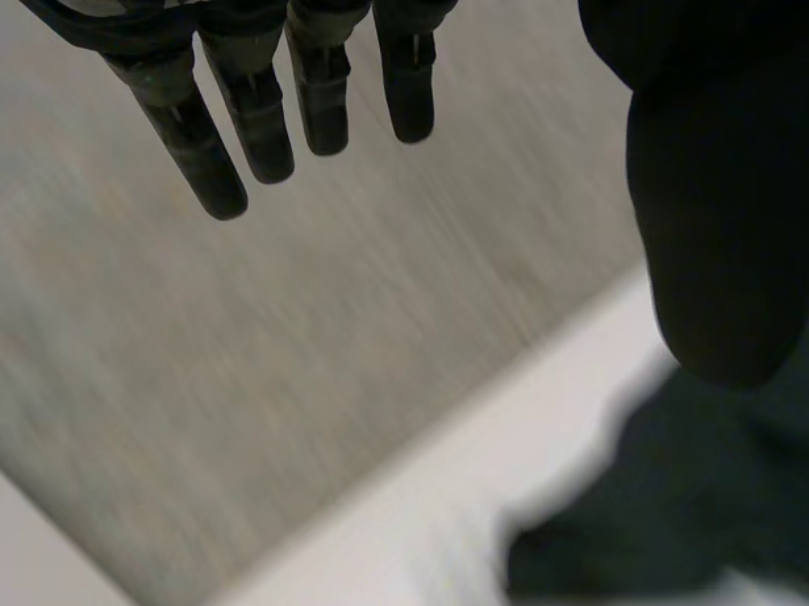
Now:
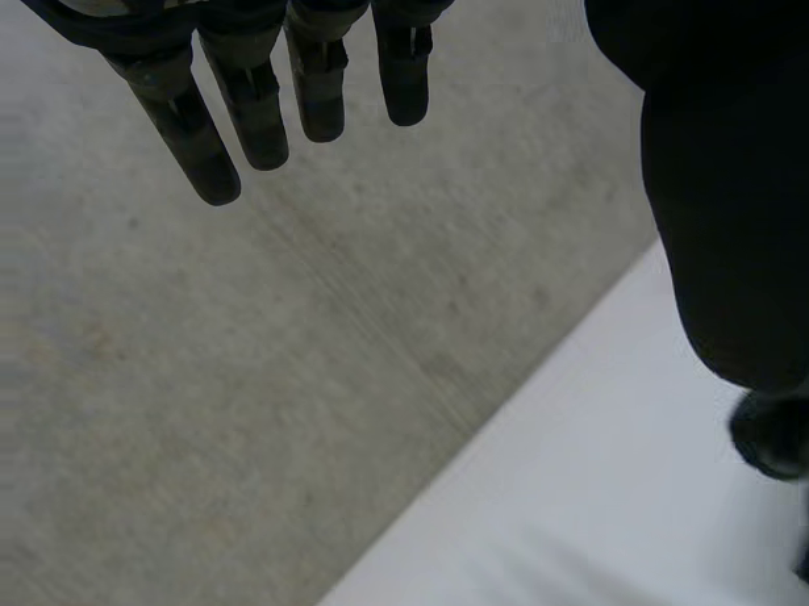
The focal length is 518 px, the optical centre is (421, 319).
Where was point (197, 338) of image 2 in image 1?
[273, 211]
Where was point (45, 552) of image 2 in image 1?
[115, 402]
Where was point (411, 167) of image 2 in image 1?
[516, 50]
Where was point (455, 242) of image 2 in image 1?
[552, 142]
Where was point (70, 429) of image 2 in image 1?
[142, 287]
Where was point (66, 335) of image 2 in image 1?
[142, 190]
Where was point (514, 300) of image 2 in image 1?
[604, 215]
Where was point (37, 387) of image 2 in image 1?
[112, 240]
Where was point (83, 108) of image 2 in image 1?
out of view
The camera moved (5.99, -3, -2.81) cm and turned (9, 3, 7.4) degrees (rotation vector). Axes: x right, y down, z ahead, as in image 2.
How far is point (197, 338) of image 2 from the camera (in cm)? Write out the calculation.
Same point in image 1: (273, 211)
Lens distortion: small
Without the rotation = (273, 211) rotated by (-9, -3, -7.4) degrees = (239, 314)
Disparity in x = 239 - 197 = 42 px
Pixels from centre = 239 - 421 = -182 px
Depth = (focal length · move right - pixels from centre · move ahead) / disparity = (518 · 5.99 - (-182) · (-2.81)) / 42 = (3102.82 - 511.42) / 42 = 2591.4 / 42 = 61.7 cm
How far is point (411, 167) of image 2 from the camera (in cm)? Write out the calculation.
Same point in image 1: (516, 50)
Lens distortion: small
Without the rotation = (516, 50) rotated by (-9, -3, -7.4) degrees = (455, 140)
Disparity in x = 455 - 411 = 44 px
Pixels from centre = 455 - 421 = 34 px
Depth = (focal length · move right - pixels from centre · move ahead) / disparity = (518 · 5.99 - 34 · (-2.81)) / 44 = (3102.82 - (-95.54)) / 44 = 3198.36 / 44 = 72.7 cm
